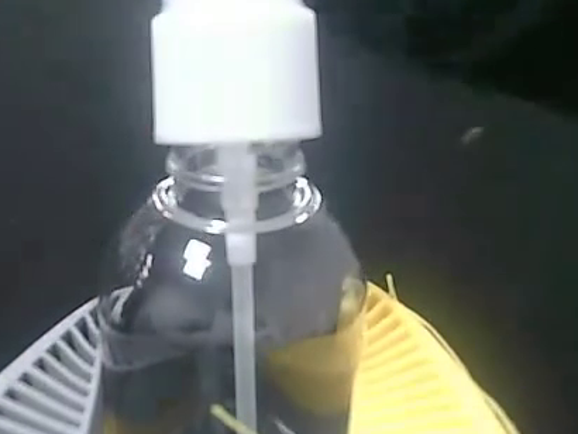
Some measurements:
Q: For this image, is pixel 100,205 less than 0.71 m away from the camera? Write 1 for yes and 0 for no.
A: 1
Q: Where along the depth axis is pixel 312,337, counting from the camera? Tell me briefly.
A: Looks like 0.092 m.
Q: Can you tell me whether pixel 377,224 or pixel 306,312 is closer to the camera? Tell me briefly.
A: Pixel 306,312, by the look of it.
